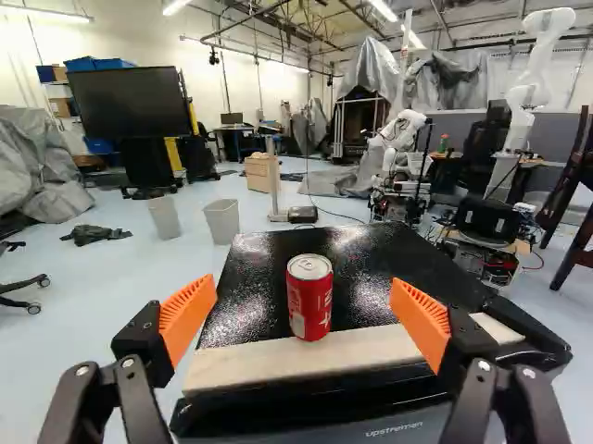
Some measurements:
I need the width of the red can at (x=309, y=277). Measure in cm. Roughly is fine. Number only.

5

How long would the red can at (x=309, y=277) be if I held it up to a ruler (cm)? Roughly is fine. Number only.

12

depth from camera for the red can at (x=309, y=277)
Measure in cm. Roughly is fine. Number only.

26

